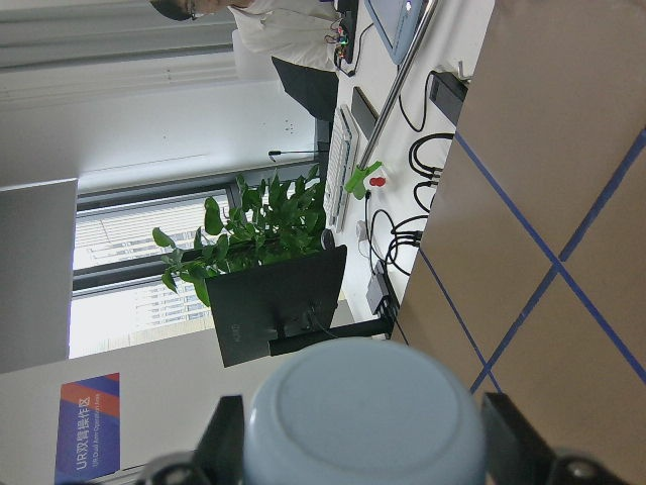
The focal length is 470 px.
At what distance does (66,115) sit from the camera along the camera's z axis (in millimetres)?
3371

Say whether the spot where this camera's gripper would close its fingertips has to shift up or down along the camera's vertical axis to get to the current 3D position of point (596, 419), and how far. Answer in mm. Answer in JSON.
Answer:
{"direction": "down", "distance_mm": 127}

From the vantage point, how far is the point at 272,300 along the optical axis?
3.608 feet

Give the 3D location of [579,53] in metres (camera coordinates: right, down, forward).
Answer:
(0.229, -0.171, 0.421)

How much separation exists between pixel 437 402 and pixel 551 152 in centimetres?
42.5

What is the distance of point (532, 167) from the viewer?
0.509 m

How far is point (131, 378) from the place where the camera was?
2.555 meters

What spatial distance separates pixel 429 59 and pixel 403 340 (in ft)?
1.802

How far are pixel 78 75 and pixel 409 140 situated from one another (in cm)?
306.7

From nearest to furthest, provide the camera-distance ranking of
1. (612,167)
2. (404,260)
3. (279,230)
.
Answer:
1. (612,167)
2. (404,260)
3. (279,230)

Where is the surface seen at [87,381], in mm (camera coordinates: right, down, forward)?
(-1281, 748, 2524)

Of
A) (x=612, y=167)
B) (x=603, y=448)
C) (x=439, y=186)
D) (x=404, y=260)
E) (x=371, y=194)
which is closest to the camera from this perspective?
(x=612, y=167)

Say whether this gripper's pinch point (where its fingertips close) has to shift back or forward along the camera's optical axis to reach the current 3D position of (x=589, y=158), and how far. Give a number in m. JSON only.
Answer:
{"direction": "forward", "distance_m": 0.273}

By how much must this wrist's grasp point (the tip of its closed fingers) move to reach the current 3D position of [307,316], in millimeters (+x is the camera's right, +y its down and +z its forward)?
(-58, 134, 1054)

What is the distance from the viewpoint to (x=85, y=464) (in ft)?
7.415

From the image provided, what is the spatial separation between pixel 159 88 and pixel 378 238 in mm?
2785

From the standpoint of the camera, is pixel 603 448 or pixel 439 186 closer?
pixel 603 448

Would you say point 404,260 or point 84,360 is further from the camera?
point 84,360

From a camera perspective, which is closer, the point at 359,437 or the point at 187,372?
the point at 359,437

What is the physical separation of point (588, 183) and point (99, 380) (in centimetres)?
268.0

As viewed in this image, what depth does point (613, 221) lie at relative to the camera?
42.1 cm

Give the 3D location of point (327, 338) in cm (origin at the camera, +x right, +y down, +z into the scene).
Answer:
(0.6, 24.9, 121.4)

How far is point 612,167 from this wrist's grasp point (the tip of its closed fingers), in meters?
0.369

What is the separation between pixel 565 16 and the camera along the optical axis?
428mm

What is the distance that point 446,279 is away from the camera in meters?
0.749

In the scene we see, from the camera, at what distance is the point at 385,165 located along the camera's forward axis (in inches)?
43.15

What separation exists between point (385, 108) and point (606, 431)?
62.1 cm
